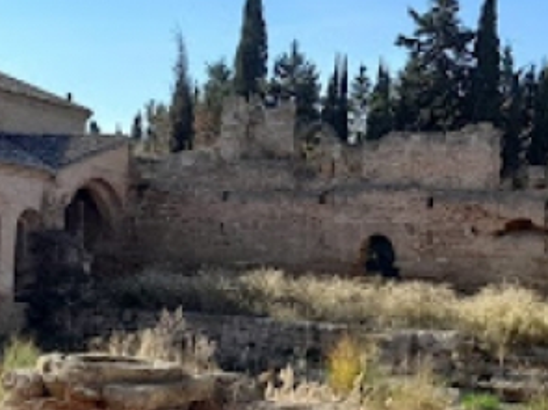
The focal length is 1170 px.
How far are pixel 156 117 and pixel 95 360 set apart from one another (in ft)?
130

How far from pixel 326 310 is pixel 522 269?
661cm

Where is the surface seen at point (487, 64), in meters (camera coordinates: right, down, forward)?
(6.96, -4.58, 39.59)

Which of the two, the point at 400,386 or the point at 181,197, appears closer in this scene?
the point at 400,386

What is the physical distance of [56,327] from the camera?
79.8 feet

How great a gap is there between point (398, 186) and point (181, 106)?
1991 cm

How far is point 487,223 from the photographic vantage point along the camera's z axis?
25875 mm

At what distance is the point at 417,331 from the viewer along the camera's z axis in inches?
723

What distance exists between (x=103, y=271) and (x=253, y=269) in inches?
188

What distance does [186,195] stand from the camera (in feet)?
94.5

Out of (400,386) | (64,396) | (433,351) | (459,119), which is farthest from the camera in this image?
(459,119)

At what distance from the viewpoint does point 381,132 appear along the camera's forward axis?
4171 centimetres

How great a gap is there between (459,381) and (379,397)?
22.4 ft

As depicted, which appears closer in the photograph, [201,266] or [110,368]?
[110,368]

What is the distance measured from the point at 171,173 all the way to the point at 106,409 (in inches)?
833

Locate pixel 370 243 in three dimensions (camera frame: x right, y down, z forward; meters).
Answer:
(2.28, 0.94, 28.08)

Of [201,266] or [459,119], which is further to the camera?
[459,119]

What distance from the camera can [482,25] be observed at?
40.0 meters

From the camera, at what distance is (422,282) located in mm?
24063

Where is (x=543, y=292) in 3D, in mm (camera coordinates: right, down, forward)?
(5608, 1843, 24943)

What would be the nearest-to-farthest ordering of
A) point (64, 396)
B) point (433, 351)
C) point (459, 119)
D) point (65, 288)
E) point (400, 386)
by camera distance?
point (64, 396) < point (400, 386) < point (433, 351) < point (65, 288) < point (459, 119)

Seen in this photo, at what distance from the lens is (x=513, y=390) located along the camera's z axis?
55.1 feet

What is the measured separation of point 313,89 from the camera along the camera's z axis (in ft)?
163
